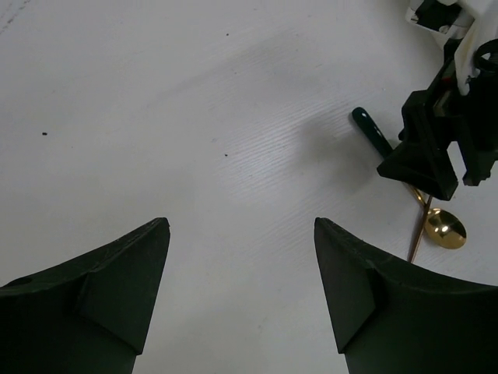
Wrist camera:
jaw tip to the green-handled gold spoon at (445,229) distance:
27.7 cm
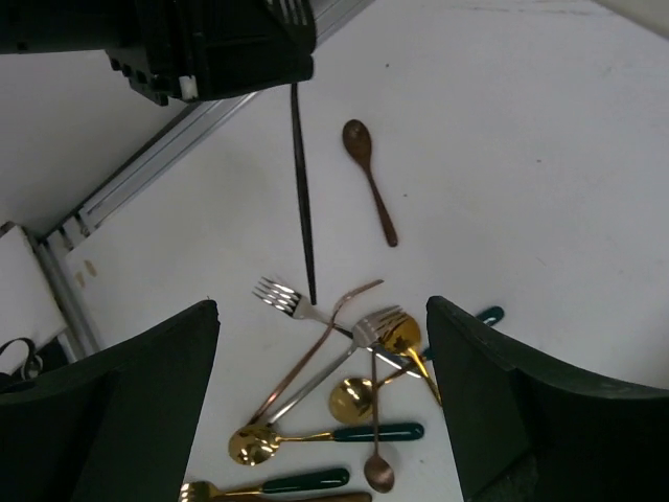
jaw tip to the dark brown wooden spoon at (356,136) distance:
35.5 cm
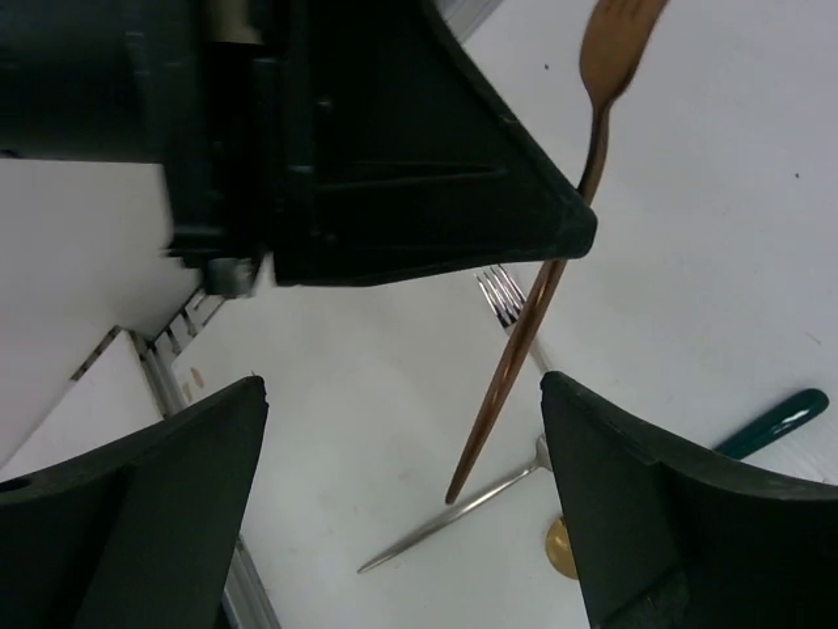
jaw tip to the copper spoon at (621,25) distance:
10.7 cm
